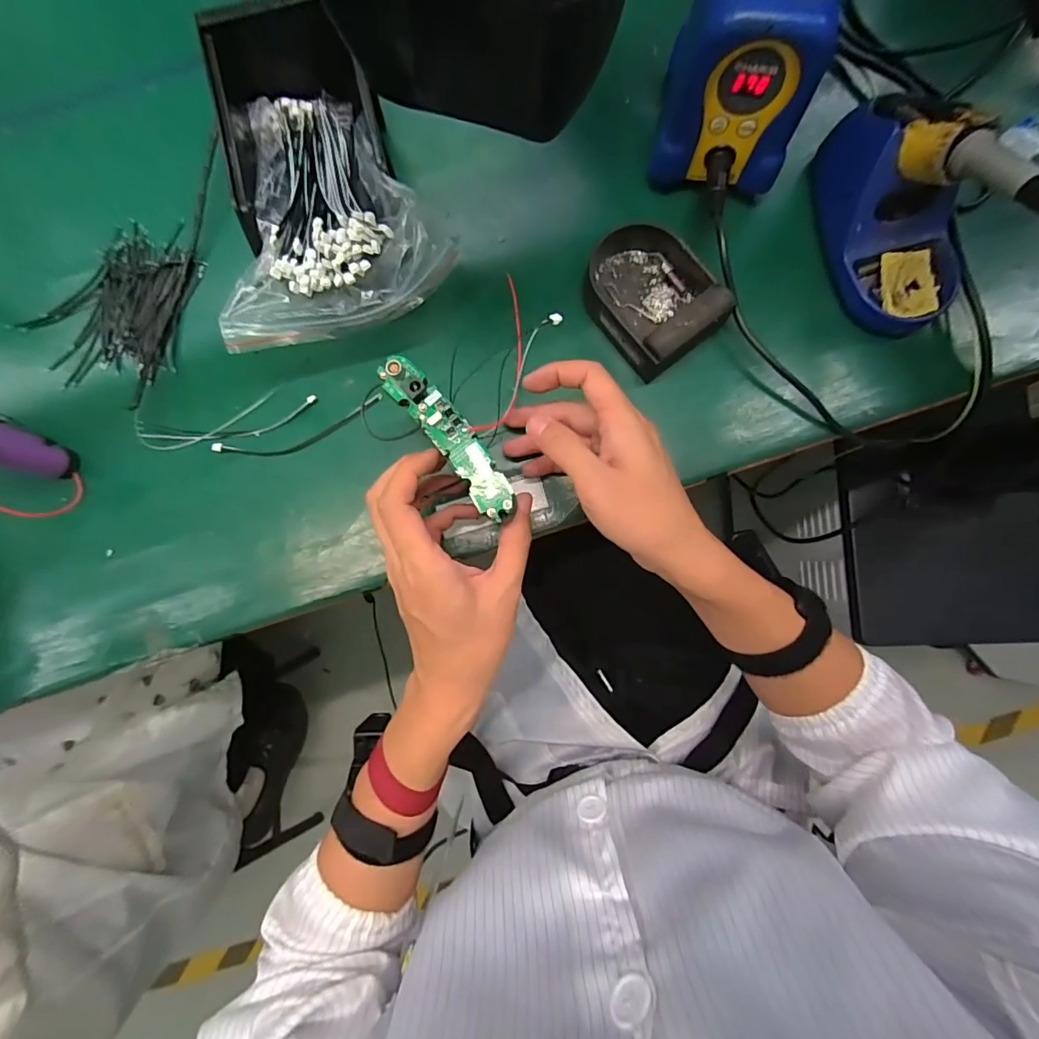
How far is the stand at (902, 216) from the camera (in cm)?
33.0
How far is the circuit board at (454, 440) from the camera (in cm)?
28.1
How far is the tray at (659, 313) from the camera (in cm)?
35.9
